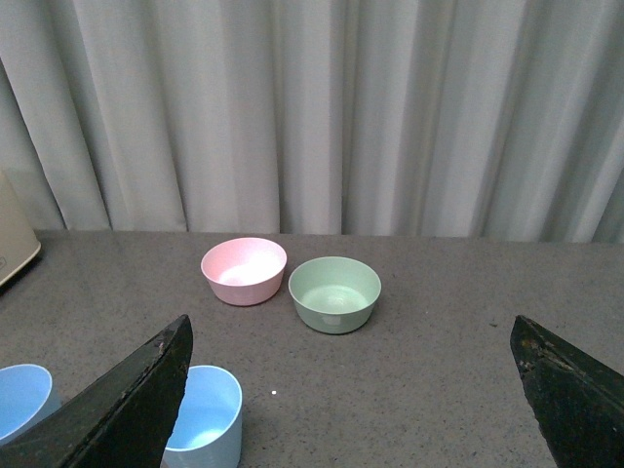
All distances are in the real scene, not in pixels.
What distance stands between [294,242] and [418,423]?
1.260 ft

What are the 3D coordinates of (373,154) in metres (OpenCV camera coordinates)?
(0.105, -0.145, 0.666)

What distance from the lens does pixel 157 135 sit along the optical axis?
24.98 inches

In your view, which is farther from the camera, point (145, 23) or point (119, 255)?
point (119, 255)

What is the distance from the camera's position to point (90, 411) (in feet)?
0.21

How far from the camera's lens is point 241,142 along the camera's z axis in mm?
632

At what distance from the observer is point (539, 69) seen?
60.2cm

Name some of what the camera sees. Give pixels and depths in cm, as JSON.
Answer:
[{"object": "blue cup", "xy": [206, 419], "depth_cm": 36.7}]

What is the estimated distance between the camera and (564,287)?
57.7 centimetres

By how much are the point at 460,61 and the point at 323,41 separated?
21.6 cm

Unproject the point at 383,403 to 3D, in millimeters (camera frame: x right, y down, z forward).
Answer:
(75, 172, 405)

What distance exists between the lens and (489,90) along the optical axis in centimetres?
59.1

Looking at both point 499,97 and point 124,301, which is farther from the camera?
point 499,97

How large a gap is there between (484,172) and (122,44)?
0.60 metres

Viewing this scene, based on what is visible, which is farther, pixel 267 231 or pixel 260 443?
pixel 267 231

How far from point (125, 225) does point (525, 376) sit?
2.510ft

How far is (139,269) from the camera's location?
620 mm

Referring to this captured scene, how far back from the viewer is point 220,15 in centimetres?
53.1
